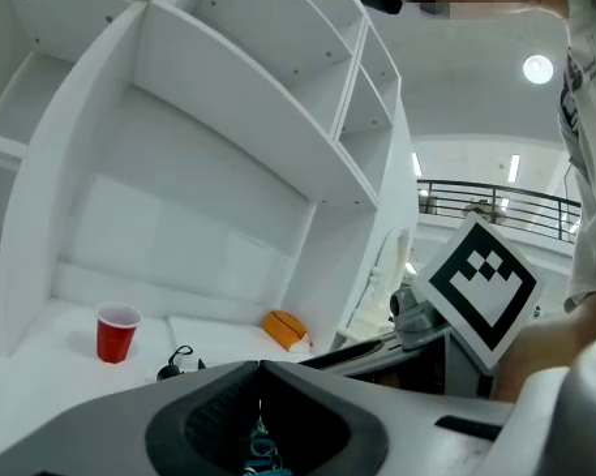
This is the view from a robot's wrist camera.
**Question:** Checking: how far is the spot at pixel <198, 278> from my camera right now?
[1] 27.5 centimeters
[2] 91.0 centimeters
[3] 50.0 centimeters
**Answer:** [3]

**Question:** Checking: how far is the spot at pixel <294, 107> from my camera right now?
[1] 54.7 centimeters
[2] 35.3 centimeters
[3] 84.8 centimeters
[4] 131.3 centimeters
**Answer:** [2]

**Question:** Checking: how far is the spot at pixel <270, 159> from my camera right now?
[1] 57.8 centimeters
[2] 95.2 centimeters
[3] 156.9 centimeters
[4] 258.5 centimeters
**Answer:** [1]

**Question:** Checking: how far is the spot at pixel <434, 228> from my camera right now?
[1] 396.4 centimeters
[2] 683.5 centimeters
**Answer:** [1]

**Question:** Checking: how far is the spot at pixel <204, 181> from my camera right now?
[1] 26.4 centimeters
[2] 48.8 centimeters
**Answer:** [2]

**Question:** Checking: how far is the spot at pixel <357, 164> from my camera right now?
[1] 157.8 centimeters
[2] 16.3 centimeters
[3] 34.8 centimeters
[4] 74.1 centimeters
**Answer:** [4]

